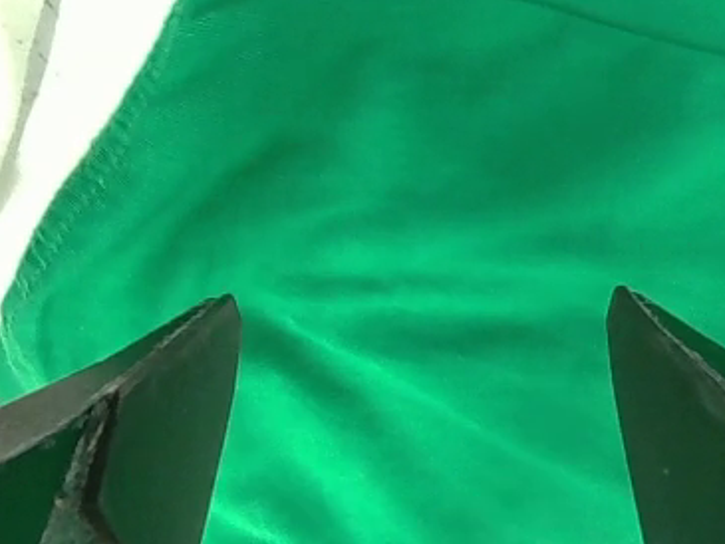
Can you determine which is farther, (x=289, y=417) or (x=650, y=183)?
(x=289, y=417)

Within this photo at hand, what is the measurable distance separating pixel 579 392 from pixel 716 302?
3.9 centimetres

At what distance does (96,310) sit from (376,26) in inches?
3.77

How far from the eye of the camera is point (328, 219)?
169 mm

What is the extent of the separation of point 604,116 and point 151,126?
0.302ft

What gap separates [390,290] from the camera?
179 millimetres

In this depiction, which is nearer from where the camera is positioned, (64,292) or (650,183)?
(650,183)

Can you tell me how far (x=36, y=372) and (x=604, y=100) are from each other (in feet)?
0.49

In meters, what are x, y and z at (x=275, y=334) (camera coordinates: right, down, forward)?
(-0.020, 0.015, 0.188)

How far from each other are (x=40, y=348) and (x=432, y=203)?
103 millimetres

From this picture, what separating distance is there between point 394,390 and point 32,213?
0.09 metres

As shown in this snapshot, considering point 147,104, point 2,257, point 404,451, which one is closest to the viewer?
point 147,104

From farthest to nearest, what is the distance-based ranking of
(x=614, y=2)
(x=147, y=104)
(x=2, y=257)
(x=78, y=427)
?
1. (x=2, y=257)
2. (x=147, y=104)
3. (x=614, y=2)
4. (x=78, y=427)

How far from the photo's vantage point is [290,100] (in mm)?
156

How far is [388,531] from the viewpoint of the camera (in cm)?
22.2

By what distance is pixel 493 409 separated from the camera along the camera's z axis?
0.639 feet

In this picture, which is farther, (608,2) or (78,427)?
(608,2)

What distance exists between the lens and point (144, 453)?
10.5cm

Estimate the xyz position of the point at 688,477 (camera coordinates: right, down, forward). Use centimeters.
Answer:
(4.4, 2.8, 10.4)

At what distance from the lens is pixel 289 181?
0.542ft

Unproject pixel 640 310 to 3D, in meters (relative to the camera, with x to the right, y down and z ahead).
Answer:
(0.047, 0.007, 0.129)

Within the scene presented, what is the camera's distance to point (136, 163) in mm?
167

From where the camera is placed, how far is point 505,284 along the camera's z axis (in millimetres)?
175
